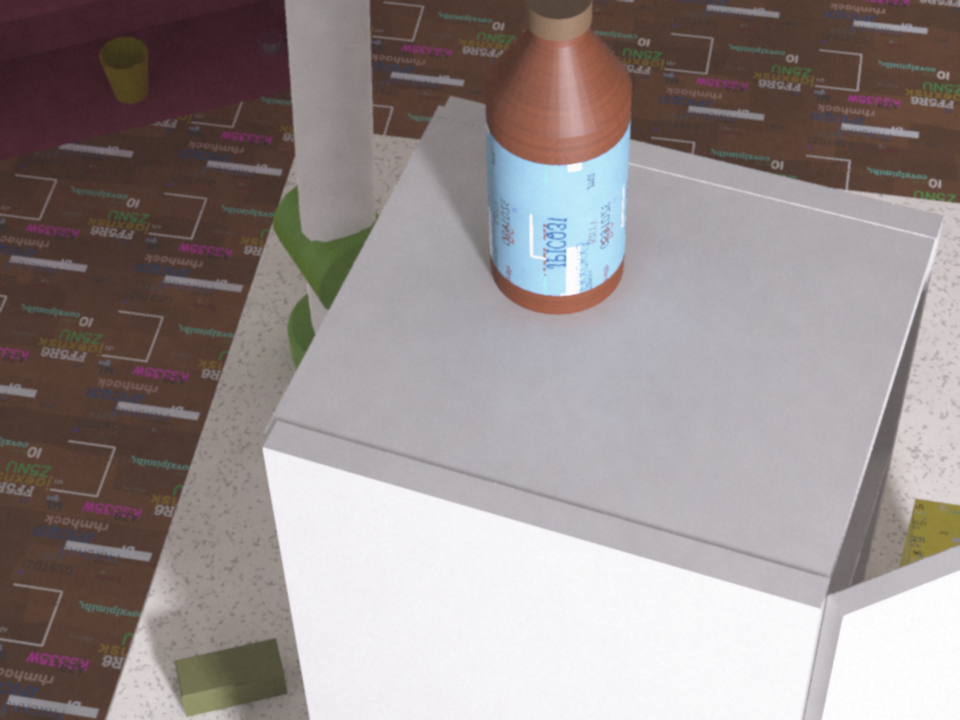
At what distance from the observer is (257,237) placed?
123.73 inches

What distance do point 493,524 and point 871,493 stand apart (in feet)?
1.009

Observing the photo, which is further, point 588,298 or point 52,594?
point 52,594

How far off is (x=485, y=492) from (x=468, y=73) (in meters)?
2.410

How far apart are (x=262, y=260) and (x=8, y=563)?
109.7cm

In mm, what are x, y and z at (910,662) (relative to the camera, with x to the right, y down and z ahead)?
(206, 145, 1014)

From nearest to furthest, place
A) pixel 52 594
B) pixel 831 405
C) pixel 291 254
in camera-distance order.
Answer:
pixel 831 405 → pixel 291 254 → pixel 52 594

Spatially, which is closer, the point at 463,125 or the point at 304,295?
the point at 463,125

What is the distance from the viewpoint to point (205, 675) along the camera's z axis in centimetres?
155.2

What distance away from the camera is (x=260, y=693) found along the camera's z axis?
156.3cm

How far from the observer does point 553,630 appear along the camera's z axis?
105.0 cm

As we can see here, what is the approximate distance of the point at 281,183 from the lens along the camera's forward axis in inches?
126.41

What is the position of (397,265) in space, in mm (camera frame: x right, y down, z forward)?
(-42, -49, 1089)

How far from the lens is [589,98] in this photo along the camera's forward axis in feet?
3.165

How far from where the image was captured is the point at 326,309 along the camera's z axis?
5.582 ft

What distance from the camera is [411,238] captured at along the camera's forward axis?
43.32 inches

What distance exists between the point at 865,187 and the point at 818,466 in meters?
2.235
